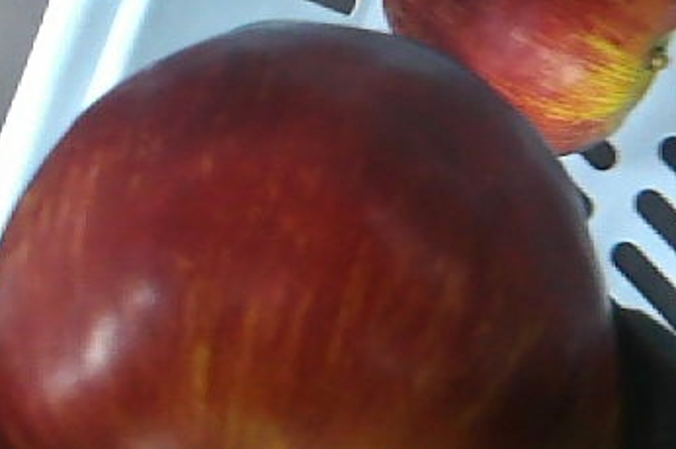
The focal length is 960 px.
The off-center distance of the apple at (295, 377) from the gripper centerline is 0.1 cm left.
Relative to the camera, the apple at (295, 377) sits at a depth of 8.5 cm.
